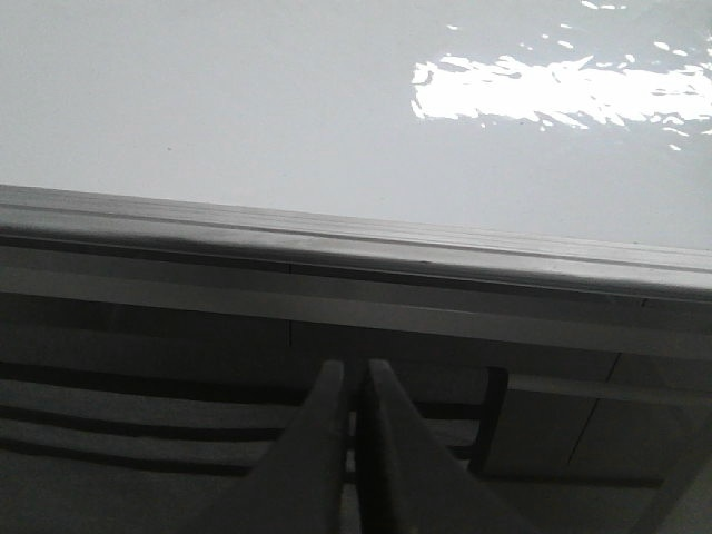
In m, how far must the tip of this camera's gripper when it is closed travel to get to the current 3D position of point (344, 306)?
0.117

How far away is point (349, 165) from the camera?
240 millimetres

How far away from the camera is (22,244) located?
22.8cm

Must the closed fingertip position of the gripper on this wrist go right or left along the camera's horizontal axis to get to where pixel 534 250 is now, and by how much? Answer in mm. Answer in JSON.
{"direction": "right", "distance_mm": 75}

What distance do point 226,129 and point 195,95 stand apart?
2.2 cm

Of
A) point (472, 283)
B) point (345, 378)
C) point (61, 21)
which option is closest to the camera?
point (345, 378)

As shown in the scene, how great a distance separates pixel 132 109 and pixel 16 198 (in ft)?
0.202

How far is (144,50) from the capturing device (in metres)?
0.252

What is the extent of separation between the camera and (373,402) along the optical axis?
94mm

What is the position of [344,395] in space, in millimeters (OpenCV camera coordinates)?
(-2, 26, 96)

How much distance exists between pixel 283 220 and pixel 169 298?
60 millimetres

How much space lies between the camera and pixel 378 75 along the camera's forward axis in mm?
247

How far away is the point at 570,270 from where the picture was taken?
227 millimetres

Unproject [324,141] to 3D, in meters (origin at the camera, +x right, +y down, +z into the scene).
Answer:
(-0.014, -0.046, 0.242)

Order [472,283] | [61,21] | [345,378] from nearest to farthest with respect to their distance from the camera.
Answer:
1. [345,378]
2. [472,283]
3. [61,21]

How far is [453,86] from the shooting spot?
0.804 feet

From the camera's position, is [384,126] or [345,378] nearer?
[345,378]

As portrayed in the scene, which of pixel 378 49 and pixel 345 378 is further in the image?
pixel 378 49

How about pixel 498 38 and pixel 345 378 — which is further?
pixel 498 38

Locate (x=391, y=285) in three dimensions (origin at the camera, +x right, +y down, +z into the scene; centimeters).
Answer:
(1.4, 1.7, 22.7)

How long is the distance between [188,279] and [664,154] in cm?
20.9

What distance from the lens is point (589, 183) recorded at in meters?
0.235

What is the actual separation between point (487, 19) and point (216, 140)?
134 mm

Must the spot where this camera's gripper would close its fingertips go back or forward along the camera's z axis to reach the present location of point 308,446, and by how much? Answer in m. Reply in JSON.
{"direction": "back", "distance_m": 0.037}

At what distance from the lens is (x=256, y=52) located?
0.821ft

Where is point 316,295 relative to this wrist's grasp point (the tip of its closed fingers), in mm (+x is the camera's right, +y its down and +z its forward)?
(-17, -12, 116)
